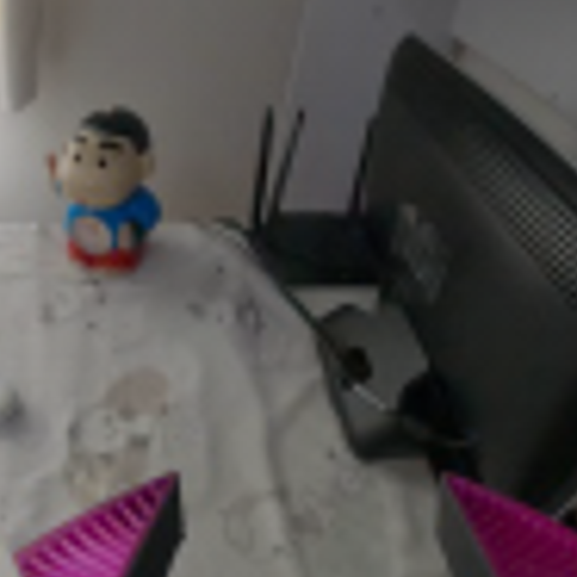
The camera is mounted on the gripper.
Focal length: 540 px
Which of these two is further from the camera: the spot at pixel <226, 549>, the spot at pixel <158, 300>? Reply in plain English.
The more distant is the spot at pixel <158, 300>.
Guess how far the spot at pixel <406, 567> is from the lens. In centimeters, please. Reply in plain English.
Somewhere near 51.1 cm.
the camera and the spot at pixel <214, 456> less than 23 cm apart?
No
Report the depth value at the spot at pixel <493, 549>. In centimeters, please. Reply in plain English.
Approximately 10.8 cm.
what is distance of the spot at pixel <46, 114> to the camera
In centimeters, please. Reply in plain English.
Roughly 91.3 cm from the viewpoint.
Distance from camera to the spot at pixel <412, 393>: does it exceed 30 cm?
Yes
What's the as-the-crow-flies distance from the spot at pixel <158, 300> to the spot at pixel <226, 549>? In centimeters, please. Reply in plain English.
It comes to 35.8 cm.
